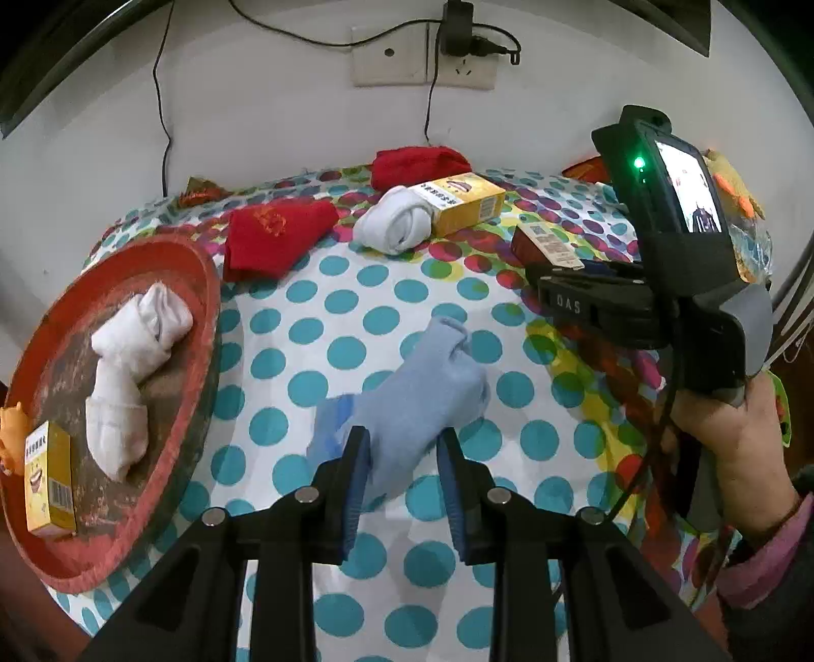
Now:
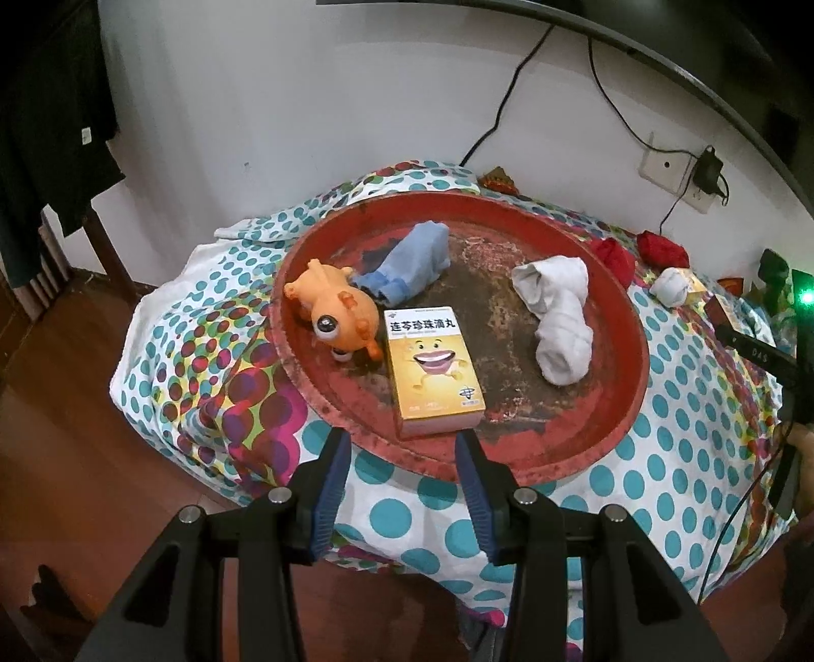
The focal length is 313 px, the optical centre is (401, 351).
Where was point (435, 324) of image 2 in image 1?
[39, 443]
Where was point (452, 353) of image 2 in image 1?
[41, 471]
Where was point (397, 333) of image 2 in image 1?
[27, 458]
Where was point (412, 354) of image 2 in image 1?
[29, 476]
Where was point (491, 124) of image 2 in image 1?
[165, 140]
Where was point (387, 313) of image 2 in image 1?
[26, 440]
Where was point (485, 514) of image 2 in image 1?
on the gripper
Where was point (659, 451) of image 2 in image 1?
hidden
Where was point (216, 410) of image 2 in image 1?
out of view
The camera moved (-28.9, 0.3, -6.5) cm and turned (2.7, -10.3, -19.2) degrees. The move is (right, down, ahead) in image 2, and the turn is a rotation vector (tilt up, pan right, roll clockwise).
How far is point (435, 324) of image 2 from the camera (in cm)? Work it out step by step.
In image 1: (39, 443)
Lens distortion: too large to triangulate
Estimated depth ≈ 21.4 cm
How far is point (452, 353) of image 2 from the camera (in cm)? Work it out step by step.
In image 1: (41, 471)
Lens distortion: too large to triangulate
Estimated depth ≈ 19.9 cm
